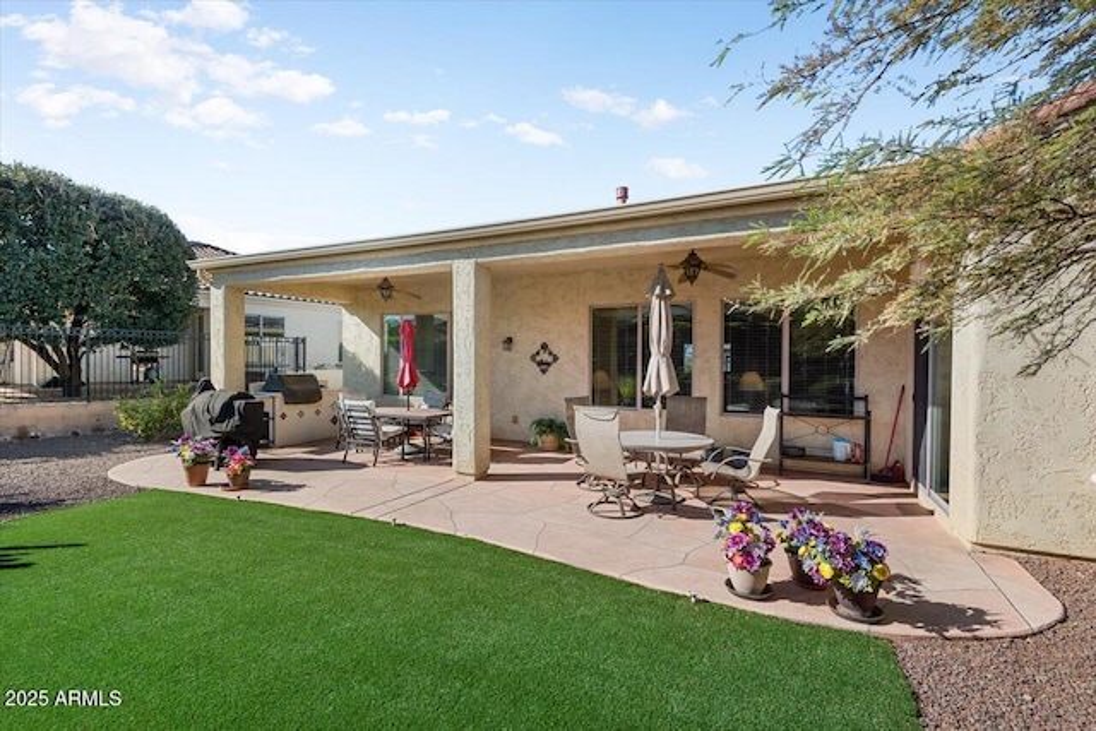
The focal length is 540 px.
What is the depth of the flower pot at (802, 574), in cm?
409.4
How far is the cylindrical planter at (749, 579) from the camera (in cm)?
388.5
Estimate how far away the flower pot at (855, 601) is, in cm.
355.9
